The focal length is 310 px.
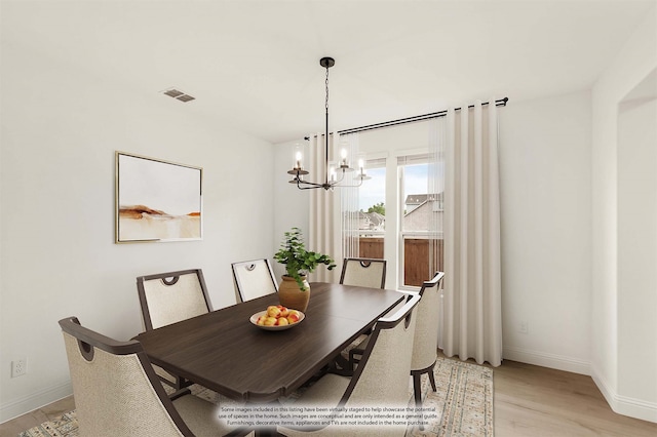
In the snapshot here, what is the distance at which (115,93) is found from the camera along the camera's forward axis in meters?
2.75

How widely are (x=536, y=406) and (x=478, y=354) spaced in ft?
2.33

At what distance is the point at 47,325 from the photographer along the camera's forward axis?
91.6 inches

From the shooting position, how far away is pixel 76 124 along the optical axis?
2500 millimetres

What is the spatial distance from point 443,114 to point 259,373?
3.21 metres

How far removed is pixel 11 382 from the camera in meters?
2.15

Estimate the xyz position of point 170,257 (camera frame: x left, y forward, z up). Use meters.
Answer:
(1.65, 3.20, -0.41)

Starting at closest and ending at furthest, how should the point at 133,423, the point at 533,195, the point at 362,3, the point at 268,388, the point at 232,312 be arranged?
the point at 133,423, the point at 268,388, the point at 362,3, the point at 232,312, the point at 533,195

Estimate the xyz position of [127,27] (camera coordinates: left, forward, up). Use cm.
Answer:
(129, 197, 123)

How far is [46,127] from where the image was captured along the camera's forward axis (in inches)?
91.8

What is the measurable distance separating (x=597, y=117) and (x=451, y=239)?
1633mm

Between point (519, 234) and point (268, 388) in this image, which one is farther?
point (519, 234)

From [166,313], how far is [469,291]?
278 cm

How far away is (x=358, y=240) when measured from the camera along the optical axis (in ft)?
13.1

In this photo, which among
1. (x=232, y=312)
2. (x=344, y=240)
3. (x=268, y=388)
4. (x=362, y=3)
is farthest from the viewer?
(x=344, y=240)

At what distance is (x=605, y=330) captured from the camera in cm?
249

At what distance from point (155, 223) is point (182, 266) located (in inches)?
22.1

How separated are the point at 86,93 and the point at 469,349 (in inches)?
168

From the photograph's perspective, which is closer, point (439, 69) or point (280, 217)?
point (439, 69)

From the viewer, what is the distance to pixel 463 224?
10.4 ft

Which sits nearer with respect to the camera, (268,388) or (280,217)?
(268,388)

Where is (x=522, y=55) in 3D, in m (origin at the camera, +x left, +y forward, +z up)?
(-1.45, 2.28, 1.22)

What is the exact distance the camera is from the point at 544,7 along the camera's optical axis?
1783mm
